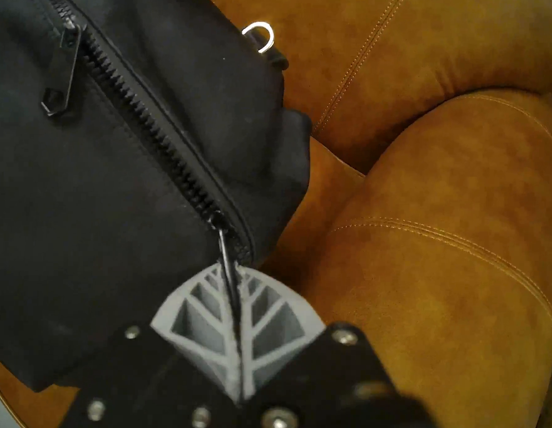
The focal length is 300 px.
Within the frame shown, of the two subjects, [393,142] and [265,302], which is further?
[393,142]

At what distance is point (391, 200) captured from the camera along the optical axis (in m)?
0.309

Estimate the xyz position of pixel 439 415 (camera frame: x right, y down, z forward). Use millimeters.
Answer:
(102, 124, 174)

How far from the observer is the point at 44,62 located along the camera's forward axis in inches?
3.79

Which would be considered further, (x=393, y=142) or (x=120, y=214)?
(x=393, y=142)

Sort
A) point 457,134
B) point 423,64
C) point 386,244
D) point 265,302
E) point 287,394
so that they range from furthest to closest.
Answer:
point 423,64 → point 457,134 → point 386,244 → point 265,302 → point 287,394

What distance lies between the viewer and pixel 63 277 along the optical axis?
115mm

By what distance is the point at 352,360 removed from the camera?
0.070m

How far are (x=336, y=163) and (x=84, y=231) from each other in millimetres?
428

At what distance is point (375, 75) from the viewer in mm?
425

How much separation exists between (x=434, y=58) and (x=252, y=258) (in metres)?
0.421

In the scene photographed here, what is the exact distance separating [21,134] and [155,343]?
0.097 m

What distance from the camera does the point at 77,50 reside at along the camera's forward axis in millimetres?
99

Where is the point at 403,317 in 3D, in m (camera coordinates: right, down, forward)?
(0.090, 0.073, 0.215)

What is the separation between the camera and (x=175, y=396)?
0.189 feet

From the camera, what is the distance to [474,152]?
12.94 inches

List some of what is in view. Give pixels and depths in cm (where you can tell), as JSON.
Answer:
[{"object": "soft black bag", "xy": [17, 147], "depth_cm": 9.8}, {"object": "metal ring", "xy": [259, 36]}]

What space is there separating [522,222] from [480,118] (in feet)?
0.546
